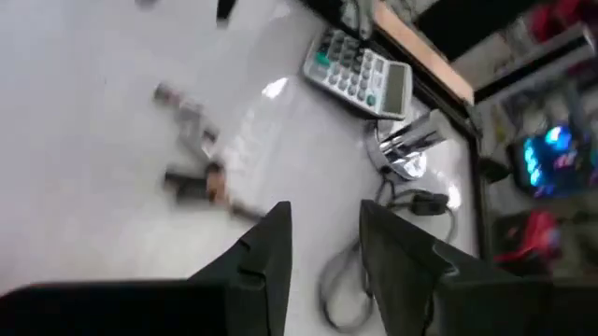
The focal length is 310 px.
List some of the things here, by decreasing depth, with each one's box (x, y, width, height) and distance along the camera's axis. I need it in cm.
- lit display screen: [511, 125, 87, 73], 261.6 cm
- red object: [494, 211, 64, 52], 173.4 cm
- white calculator: [303, 27, 109, 93], 39.7 cm
- silver metal part: [365, 110, 85, 70], 38.6 cm
- black cable: [318, 175, 138, 160], 28.4 cm
- silver metal part: [178, 110, 40, 54], 26.6 cm
- black brown tool: [164, 161, 99, 61], 25.0 cm

